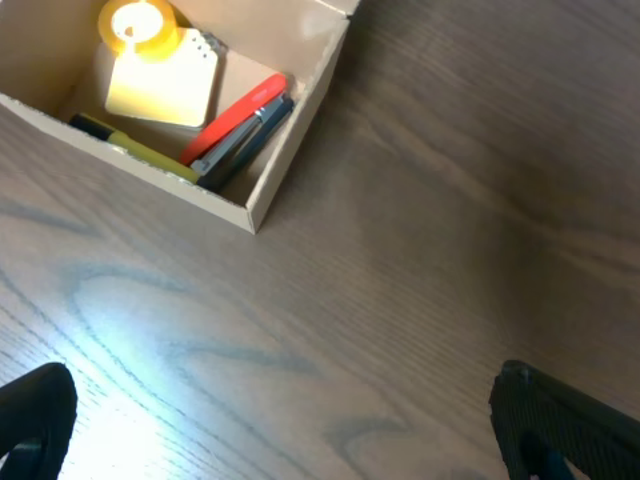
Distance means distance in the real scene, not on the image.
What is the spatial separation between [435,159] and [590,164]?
0.427 feet

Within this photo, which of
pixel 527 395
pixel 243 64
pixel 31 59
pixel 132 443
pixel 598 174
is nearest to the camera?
pixel 527 395

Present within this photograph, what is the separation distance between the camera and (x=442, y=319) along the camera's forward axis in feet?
1.139

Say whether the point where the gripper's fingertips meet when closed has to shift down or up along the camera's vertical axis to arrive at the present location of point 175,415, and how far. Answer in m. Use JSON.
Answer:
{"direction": "down", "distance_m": 0.096}

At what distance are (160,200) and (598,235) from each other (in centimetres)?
35.3

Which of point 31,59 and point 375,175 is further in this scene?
point 375,175

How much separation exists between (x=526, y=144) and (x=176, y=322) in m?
0.316

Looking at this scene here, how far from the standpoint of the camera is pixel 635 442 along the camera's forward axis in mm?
67

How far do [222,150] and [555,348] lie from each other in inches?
11.85

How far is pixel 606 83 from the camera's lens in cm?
38.9

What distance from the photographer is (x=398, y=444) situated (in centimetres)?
33.1

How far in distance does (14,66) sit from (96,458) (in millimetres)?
279

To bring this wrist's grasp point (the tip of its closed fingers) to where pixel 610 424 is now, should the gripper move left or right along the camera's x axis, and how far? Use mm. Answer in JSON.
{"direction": "right", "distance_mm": 54}

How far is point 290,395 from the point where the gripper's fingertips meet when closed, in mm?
246

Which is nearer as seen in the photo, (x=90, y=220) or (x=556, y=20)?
(x=90, y=220)

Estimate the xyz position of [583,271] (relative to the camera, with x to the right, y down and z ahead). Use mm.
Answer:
(209, 25, 366)

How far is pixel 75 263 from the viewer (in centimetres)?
31.6

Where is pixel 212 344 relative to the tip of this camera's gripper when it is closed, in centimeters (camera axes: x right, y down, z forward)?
(-7.2, 4.5, 22.8)

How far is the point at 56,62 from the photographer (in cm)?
29.9

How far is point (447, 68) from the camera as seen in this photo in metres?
0.373

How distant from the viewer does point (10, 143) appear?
319 millimetres

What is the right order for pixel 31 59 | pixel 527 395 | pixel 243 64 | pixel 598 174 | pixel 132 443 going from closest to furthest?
pixel 527 395
pixel 31 59
pixel 132 443
pixel 243 64
pixel 598 174

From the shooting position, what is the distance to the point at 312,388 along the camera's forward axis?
32.8cm

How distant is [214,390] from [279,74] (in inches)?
9.70

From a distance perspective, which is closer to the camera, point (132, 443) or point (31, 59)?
point (31, 59)

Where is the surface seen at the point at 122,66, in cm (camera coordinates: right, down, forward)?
(-15.5, -13.6, 32.3)

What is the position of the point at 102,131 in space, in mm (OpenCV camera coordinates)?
(-162, -81, 307)
